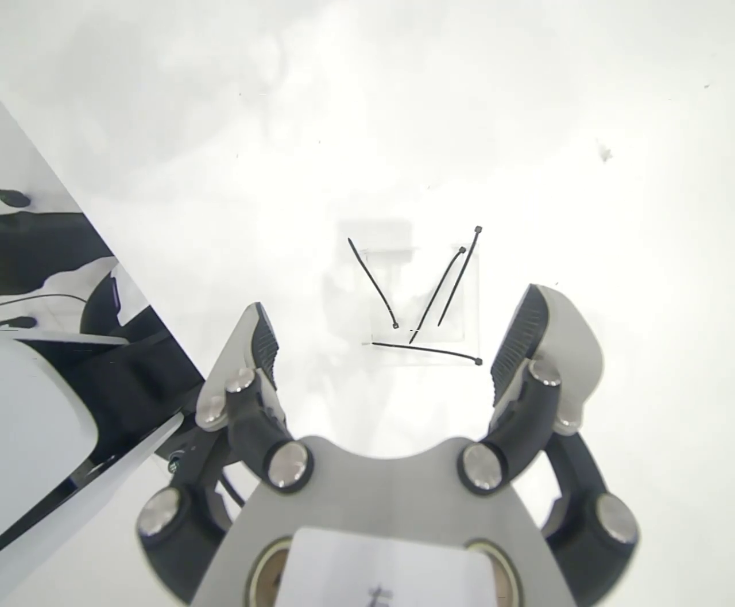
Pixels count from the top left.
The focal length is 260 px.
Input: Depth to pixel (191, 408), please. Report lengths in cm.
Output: 56.1 cm.
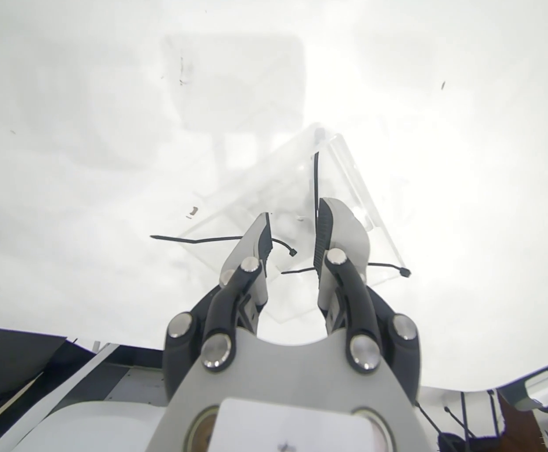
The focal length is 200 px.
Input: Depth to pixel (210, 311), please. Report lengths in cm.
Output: 7.6 cm.
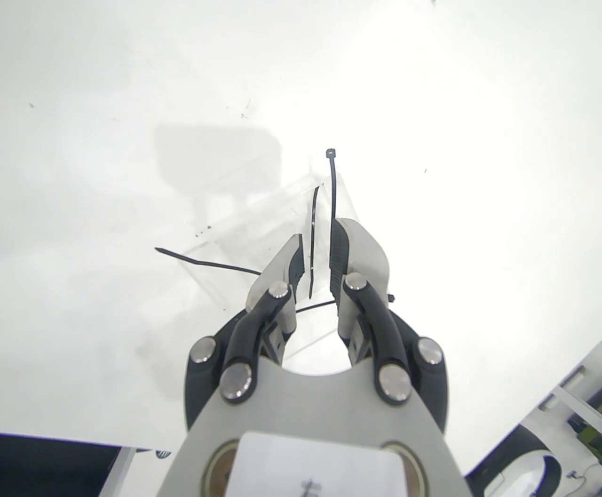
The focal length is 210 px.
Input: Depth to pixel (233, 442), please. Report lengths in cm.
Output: 4.9 cm.
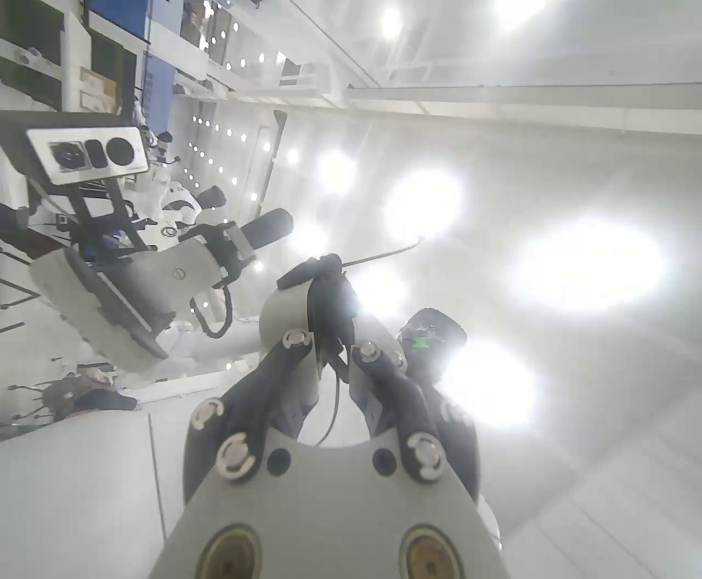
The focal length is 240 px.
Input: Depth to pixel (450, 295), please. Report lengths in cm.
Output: 351.1 cm.
